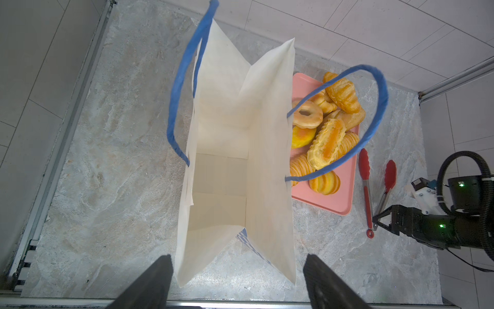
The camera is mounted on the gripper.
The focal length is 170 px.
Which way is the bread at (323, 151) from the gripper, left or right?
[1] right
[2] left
1
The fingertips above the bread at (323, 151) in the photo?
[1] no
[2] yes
1
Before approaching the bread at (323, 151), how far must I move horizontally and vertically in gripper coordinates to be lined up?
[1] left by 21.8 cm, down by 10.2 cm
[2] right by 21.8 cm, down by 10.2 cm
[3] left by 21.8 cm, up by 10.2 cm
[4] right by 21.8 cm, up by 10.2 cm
2
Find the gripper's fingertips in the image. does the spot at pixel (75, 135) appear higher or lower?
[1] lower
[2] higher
2
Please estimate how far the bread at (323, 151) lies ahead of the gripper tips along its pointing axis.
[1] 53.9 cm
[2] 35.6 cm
2
